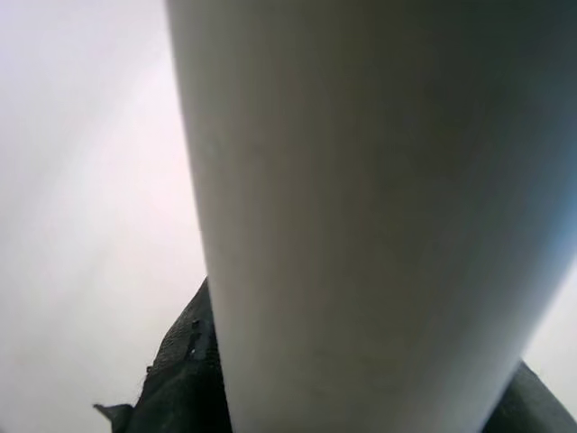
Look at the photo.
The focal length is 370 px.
depth of point <261, 28> (meters)	0.070
point <261, 28> → point <509, 253> length (meters)	0.063
point <509, 253> depth (meters)	0.067
